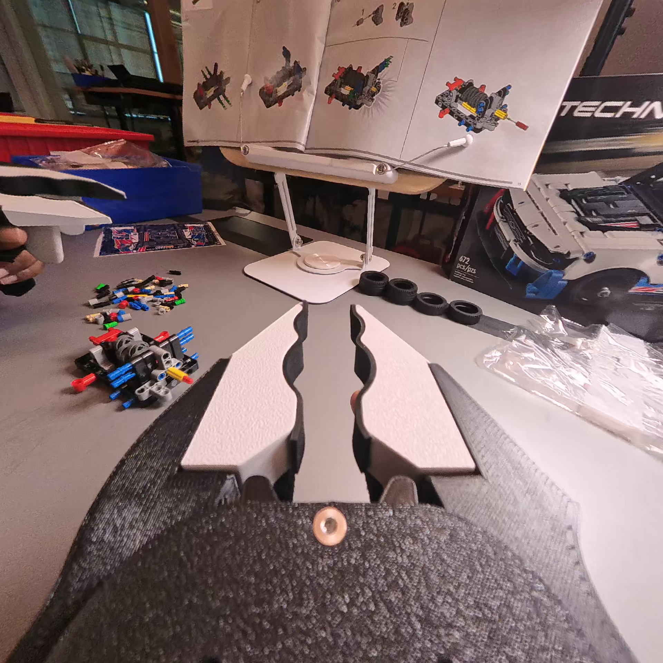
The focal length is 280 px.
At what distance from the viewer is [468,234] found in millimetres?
433

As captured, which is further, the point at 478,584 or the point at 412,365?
the point at 412,365

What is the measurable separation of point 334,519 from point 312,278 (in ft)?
1.326

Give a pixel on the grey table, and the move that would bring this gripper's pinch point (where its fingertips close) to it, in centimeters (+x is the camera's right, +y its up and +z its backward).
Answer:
(251, 315), offset (-9.9, 0.5, -19.2)

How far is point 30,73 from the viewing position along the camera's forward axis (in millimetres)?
4540

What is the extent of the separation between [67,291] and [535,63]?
0.574 m

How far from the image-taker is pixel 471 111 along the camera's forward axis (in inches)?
11.19

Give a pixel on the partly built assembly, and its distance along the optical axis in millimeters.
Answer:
[134, 366], 212 millimeters

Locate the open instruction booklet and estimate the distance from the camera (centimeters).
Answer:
[358,82], 30.4 centimeters

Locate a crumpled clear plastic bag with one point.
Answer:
(581,369)

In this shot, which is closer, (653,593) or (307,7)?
(653,593)

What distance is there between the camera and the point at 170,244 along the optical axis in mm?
512

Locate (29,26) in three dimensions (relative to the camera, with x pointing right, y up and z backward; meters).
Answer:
(-4.671, 4.725, -4.303)

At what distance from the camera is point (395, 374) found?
89 mm

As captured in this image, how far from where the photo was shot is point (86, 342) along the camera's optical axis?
281mm

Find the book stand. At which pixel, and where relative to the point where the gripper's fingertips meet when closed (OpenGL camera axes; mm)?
(315, 276), offset (-25, 73, -289)

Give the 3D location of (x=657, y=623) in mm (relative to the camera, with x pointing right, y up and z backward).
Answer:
(168, -151, -143)

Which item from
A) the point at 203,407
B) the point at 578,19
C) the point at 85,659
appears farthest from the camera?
the point at 578,19

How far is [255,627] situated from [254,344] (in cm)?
7.5

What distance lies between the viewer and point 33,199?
0.745 ft

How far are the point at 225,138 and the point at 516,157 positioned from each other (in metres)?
0.371

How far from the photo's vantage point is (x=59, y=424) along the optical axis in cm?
20.7
